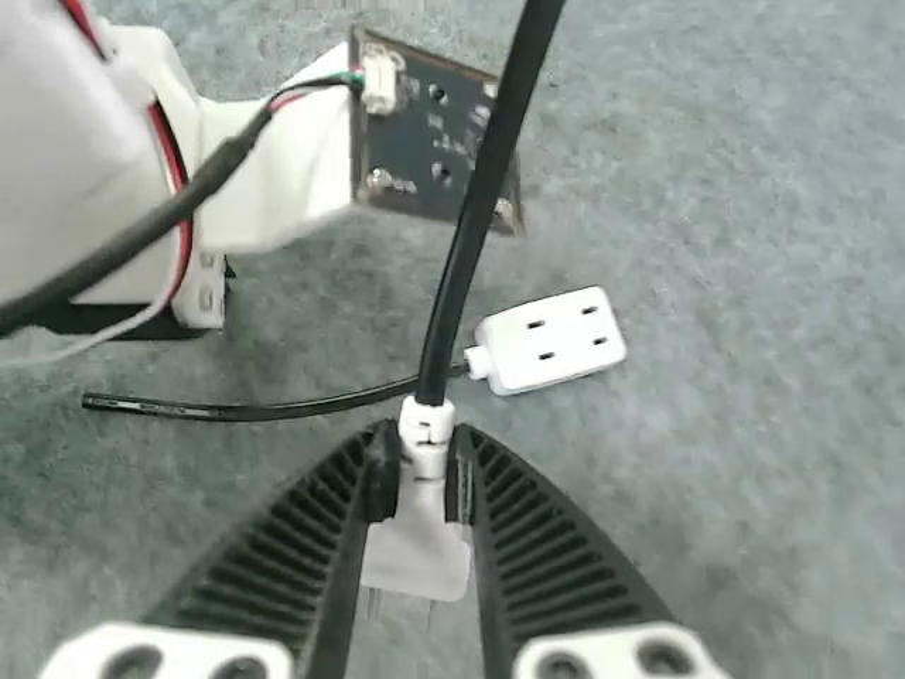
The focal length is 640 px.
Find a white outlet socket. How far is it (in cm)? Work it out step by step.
Pixel: (550, 341)
Edges: (468, 363), (616, 323)
Span in pixels = √((616 − 468)² + (363 − 323)²) = 153 px
Physical span ≈ 5.7 cm
Depth = focal length × physical span / span in pixels = 640 × 5.7 / 153 = 23.8 cm
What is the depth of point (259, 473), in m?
0.214
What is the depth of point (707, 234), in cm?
27.1
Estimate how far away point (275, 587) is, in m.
0.086
